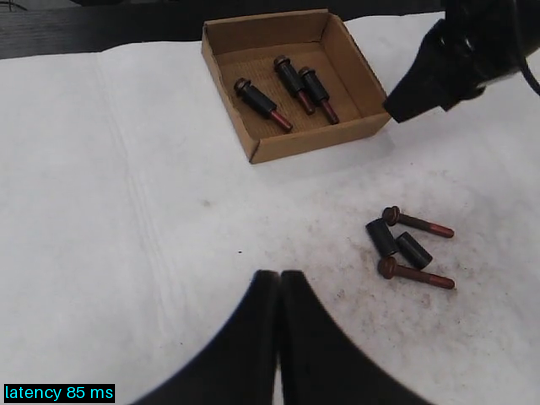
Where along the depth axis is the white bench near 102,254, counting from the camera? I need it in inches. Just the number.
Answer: 12.9
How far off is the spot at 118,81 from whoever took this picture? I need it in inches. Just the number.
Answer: 16.1
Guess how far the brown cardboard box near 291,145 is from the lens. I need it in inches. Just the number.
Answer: 15.7
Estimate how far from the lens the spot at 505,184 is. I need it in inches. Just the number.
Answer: 18.5
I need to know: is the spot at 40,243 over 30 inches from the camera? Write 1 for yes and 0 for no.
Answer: 0
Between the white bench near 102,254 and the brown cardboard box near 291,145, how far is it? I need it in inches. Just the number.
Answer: 7.5
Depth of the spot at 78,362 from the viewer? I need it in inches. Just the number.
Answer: 11.4
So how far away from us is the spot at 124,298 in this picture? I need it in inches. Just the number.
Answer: 12.5
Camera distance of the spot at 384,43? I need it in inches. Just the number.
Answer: 21.0
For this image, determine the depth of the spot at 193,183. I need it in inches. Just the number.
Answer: 14.8
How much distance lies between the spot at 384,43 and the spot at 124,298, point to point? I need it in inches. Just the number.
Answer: 16.8
